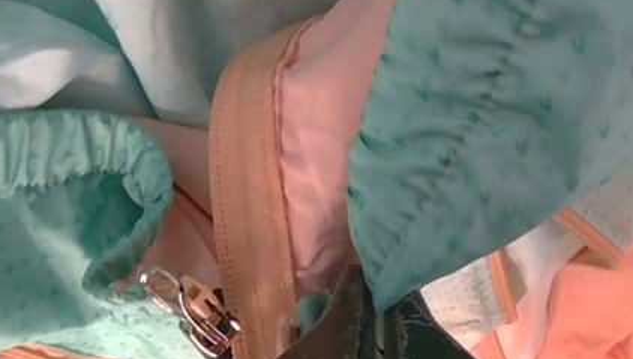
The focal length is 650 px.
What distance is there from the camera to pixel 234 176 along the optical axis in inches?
5.36

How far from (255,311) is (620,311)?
34.2 centimetres

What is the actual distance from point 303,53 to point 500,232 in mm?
54

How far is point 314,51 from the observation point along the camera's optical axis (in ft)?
0.442

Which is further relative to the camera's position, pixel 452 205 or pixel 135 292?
pixel 135 292

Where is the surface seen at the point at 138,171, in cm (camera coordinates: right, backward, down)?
(-4.2, -15.9, -0.2)

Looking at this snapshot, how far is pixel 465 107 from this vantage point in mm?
114

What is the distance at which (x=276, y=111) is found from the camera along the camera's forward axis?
0.130 metres

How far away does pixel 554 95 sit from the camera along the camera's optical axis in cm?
11.1

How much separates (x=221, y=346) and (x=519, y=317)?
268 millimetres

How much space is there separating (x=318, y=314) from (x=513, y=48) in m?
0.063

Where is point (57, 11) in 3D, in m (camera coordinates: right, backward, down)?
(-0.052, -0.139, -0.034)

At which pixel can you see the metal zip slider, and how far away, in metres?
(200, 305), 0.141 metres

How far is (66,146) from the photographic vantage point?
150mm

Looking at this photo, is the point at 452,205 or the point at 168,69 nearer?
the point at 452,205

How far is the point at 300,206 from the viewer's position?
130 millimetres

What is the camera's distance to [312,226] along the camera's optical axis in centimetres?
13.1

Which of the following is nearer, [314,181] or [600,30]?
[600,30]

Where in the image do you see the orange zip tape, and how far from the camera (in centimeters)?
(251, 214), 13.5 centimeters
